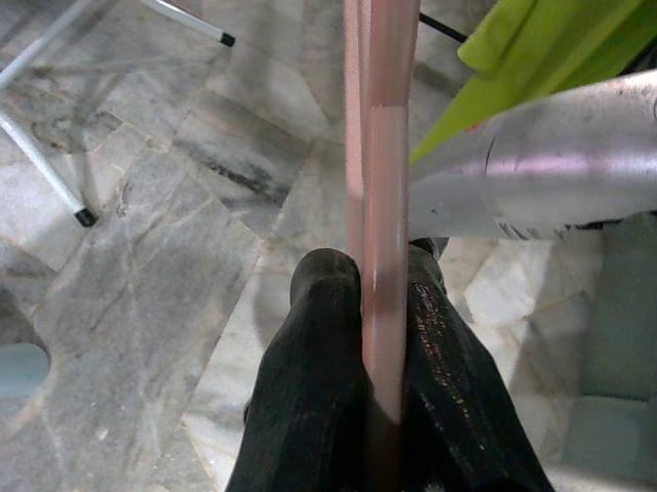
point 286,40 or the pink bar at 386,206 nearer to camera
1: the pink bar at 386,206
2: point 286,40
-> 1
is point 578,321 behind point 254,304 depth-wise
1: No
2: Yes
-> 2
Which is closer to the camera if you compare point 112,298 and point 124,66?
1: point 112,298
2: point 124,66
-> 1
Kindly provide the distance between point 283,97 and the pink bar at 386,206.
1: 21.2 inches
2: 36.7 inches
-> 2
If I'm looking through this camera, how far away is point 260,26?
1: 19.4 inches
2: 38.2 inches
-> 2
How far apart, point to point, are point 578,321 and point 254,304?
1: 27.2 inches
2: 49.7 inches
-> 1
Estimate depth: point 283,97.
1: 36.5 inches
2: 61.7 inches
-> 1
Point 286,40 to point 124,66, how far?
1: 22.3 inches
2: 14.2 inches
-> 2
